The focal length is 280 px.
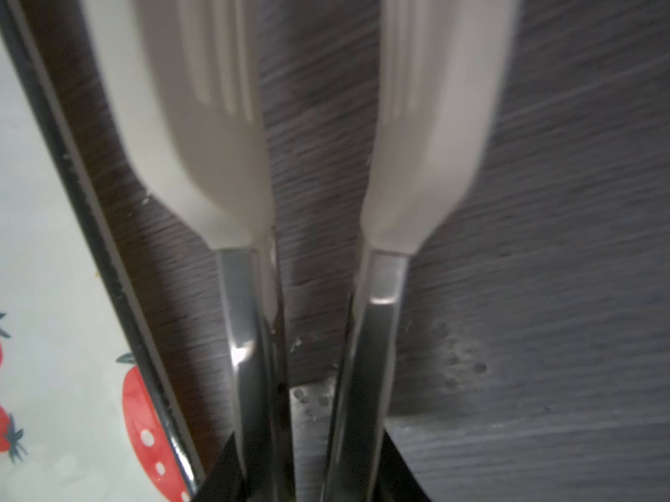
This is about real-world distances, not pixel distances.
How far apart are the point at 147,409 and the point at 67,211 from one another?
78 mm

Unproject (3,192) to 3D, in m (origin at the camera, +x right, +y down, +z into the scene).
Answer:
(-0.126, -0.021, 0.095)

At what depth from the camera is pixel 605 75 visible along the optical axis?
0.074m

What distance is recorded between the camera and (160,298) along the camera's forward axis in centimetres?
10.0

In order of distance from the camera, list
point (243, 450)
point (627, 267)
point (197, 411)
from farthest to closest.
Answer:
point (197, 411)
point (627, 267)
point (243, 450)

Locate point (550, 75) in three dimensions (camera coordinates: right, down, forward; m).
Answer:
(0.052, -0.040, 0.074)

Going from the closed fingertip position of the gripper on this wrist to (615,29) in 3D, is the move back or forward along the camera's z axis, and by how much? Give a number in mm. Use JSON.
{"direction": "back", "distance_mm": 22}

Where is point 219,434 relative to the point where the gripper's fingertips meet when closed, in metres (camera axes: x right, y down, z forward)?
(-0.037, 0.018, 0.016)

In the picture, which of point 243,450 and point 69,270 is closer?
point 243,450

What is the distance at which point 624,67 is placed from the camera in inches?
2.87

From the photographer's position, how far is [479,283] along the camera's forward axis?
8.7 centimetres

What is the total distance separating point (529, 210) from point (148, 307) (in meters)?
0.129

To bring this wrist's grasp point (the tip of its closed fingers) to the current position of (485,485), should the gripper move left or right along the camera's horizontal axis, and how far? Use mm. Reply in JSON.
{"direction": "right", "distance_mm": 61}

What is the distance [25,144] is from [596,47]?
171 millimetres

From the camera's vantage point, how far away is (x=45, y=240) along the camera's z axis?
0.320 ft

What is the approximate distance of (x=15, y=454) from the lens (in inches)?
4.99

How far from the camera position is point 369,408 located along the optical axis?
61 mm

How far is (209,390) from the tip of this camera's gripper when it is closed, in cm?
4.2

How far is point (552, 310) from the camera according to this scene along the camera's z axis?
86 millimetres

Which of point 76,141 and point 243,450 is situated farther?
point 76,141

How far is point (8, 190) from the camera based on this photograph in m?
0.095

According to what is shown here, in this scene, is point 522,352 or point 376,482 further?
point 522,352

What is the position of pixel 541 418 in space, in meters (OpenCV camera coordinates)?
(0.064, 0.049, 0.094)

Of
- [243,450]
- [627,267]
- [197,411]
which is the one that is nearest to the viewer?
[243,450]

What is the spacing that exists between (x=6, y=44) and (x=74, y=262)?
6.5cm

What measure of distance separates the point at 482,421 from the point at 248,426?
0.253 ft

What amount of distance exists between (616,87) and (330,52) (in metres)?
0.070
